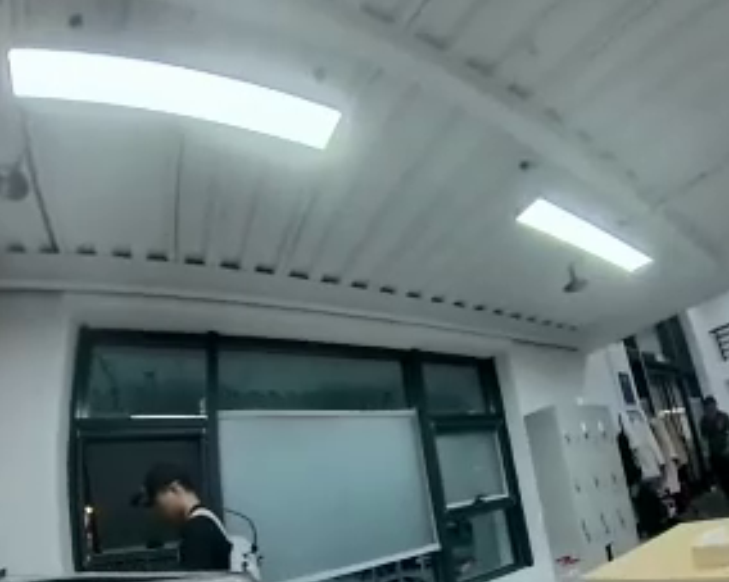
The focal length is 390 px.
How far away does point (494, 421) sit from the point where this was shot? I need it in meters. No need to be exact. ~3.45 meters
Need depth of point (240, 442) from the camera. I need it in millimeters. ~2732 millimeters
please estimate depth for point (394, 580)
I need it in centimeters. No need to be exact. ~249 centimeters
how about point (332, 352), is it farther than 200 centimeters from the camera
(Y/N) Y
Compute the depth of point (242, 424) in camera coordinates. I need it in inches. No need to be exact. ~110 inches
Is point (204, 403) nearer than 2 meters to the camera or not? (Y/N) N
